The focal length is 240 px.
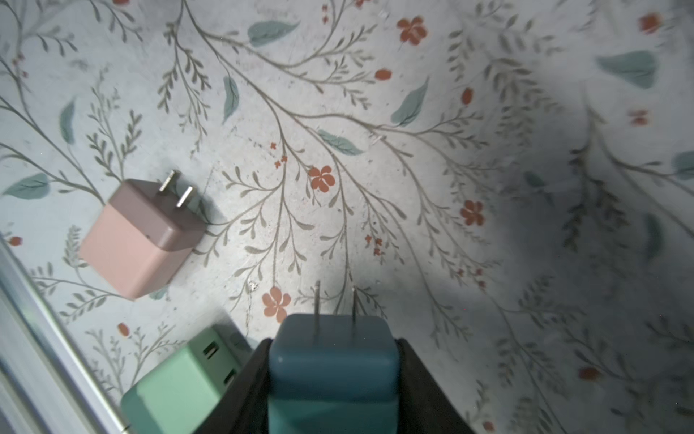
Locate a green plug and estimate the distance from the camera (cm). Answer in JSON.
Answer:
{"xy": [180, 384], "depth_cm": 11.8}

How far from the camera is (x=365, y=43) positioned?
142 mm

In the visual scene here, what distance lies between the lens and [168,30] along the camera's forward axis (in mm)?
149

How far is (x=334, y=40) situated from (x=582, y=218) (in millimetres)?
169

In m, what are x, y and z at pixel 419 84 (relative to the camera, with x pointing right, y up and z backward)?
(0.047, 0.070, -0.140)

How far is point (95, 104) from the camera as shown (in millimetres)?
151

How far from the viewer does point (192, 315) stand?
0.477 feet

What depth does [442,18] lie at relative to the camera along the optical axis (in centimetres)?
14.0

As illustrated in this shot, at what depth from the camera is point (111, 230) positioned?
121 millimetres

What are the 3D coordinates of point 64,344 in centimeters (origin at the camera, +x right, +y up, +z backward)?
(-16.8, -7.6, -14.9)

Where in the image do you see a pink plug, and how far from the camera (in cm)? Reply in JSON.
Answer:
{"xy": [139, 240], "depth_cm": 12.0}

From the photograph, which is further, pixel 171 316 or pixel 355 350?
pixel 171 316

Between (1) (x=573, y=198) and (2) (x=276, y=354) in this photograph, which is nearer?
(2) (x=276, y=354)

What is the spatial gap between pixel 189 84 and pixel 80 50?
75mm

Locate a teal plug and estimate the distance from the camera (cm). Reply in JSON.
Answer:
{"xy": [334, 353], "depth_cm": 7.2}

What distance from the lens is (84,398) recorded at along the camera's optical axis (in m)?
0.148

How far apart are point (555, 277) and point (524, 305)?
2.3cm

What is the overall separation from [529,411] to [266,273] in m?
0.164

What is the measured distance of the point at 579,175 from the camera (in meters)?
0.134
